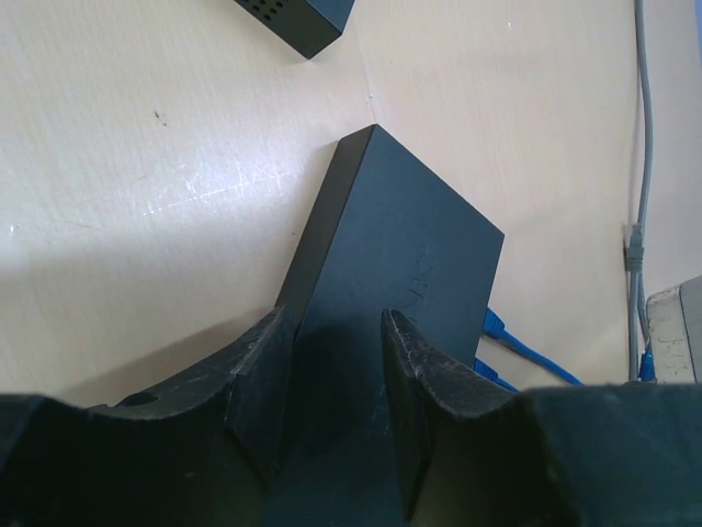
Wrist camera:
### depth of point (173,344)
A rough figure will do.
6 in

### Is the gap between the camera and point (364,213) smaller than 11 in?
yes

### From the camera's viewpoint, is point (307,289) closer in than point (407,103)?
yes

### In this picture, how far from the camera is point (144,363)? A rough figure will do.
5 in

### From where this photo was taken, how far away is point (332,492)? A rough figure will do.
6 in

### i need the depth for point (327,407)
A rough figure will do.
6 in

